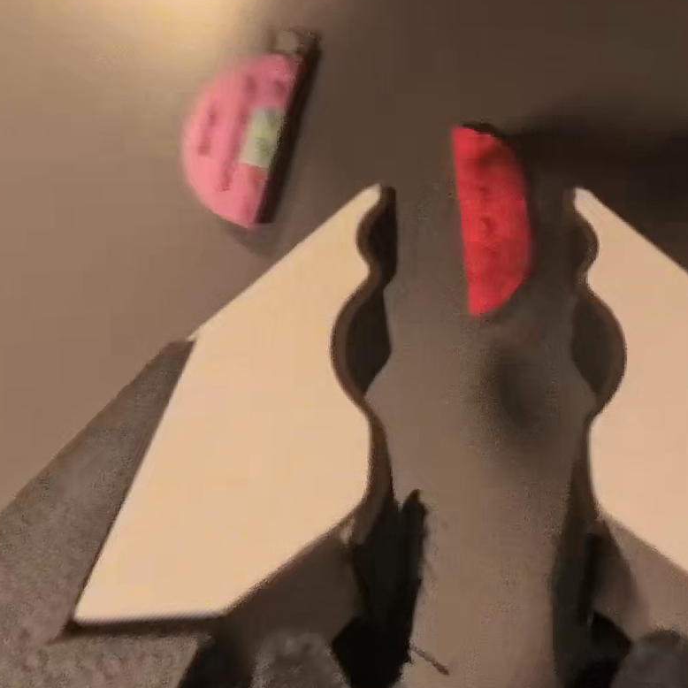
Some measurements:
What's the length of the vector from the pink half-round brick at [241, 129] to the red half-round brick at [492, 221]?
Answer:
About 7.0 centimetres.
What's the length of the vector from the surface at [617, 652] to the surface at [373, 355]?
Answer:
About 9.6 centimetres.
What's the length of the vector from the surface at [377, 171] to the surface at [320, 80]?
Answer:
About 3.1 centimetres.
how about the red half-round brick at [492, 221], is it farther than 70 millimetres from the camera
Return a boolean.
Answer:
True
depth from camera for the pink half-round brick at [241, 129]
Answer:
It's roughly 18.9 centimetres from the lens.
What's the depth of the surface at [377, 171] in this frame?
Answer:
Maybe 18.3 centimetres.
